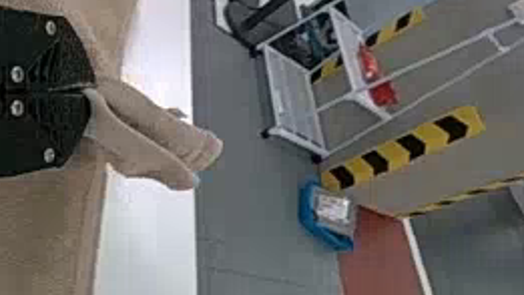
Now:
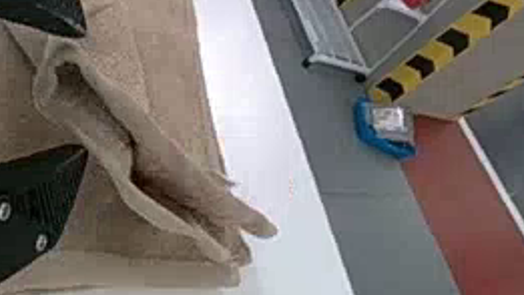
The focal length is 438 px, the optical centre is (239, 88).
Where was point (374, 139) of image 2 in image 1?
[314, 226]
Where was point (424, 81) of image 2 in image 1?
[375, 178]
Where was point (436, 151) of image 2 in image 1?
[374, 247]
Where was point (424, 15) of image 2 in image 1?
[388, 114]
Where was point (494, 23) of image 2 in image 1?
[452, 138]
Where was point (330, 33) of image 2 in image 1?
[296, 108]
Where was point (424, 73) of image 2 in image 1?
[377, 170]
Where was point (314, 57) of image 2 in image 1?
[274, 129]
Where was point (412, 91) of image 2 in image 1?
[362, 184]
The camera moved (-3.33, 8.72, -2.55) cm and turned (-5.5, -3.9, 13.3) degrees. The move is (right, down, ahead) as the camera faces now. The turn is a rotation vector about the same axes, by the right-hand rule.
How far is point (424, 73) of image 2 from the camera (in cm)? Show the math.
Match in image 1: (377, 170)
Lens distortion: small
Corrected for the turn = (377, 170) rotated by (5.5, 3.9, -13.3) degrees = (419, 91)
Shift in y = 91 - 73 = 18 px
Pixels from centre = 91 - 88 = 3 px
Depth = (focal length * move down - pixels from centre * move ahead) / shift = (438 * 8.72 - 3 * (-2.55)) / 18 = (3819.36 - (-7.65)) / 18 = 3827.01 / 18 = 212.6 cm
